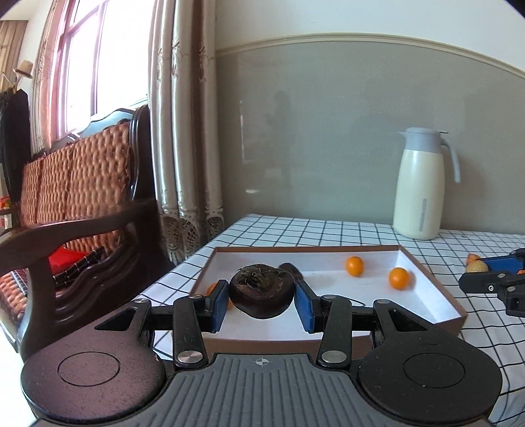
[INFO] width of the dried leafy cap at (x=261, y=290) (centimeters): 3.7
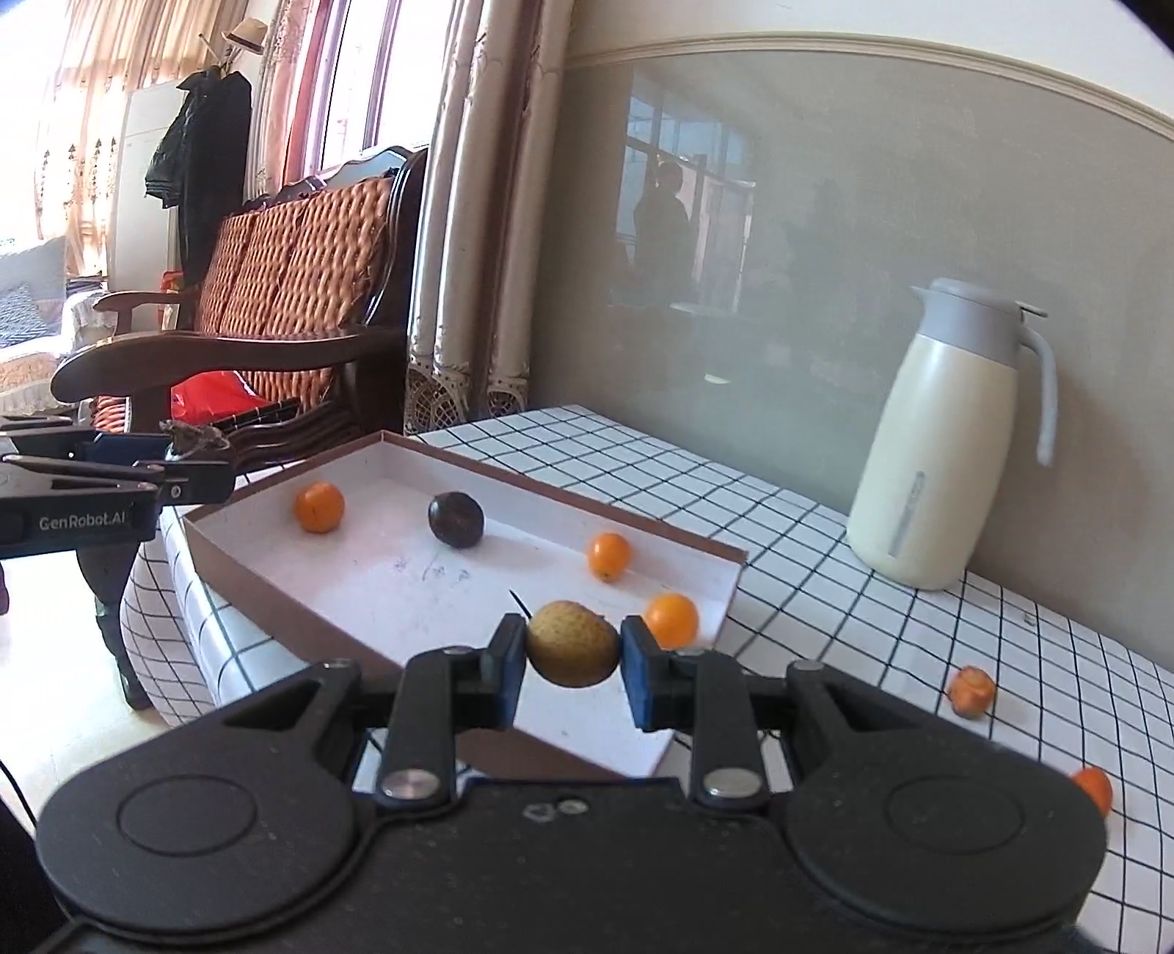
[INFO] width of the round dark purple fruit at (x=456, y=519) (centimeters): 4.2
